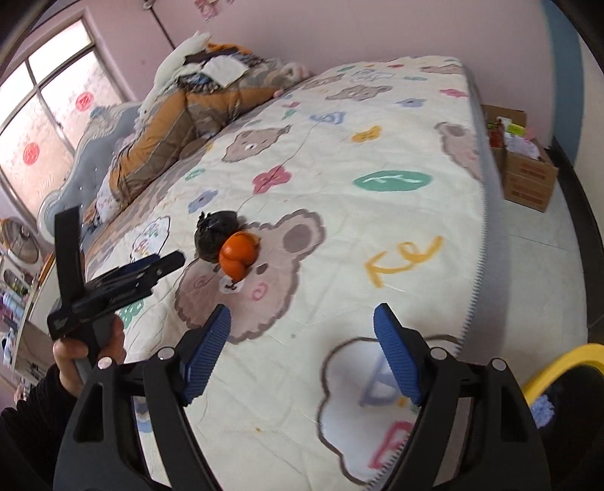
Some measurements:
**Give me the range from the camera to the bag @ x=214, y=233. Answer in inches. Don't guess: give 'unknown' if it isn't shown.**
11.8 inches

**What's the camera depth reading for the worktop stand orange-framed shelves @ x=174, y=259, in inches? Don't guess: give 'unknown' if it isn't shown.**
unknown

